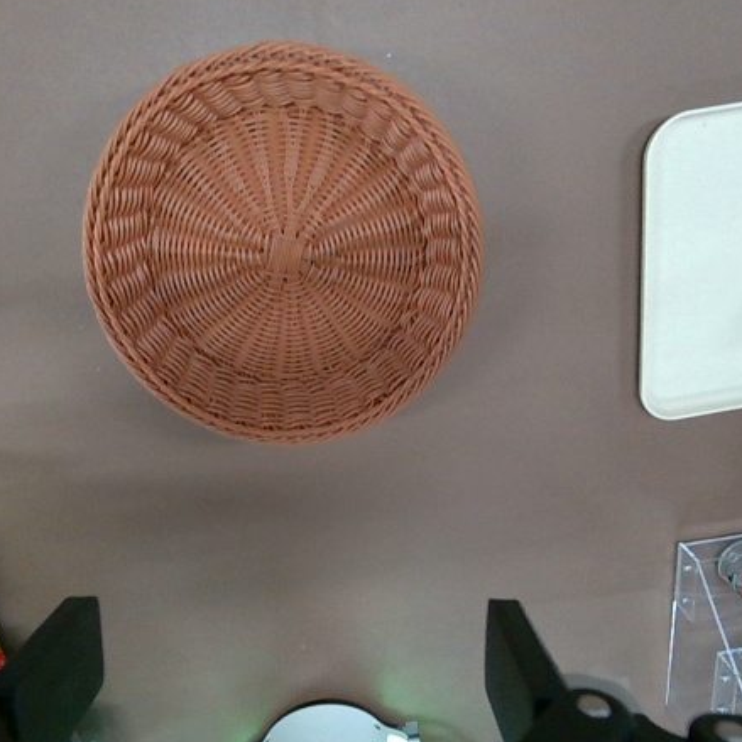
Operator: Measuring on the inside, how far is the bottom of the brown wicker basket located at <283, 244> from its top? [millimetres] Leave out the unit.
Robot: 45
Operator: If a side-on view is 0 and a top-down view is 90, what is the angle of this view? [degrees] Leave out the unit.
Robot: 69
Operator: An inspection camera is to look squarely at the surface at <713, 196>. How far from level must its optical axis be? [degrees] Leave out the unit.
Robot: 90
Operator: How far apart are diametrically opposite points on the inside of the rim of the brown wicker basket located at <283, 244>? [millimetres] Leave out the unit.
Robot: 273
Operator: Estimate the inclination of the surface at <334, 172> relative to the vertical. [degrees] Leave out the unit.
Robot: 90
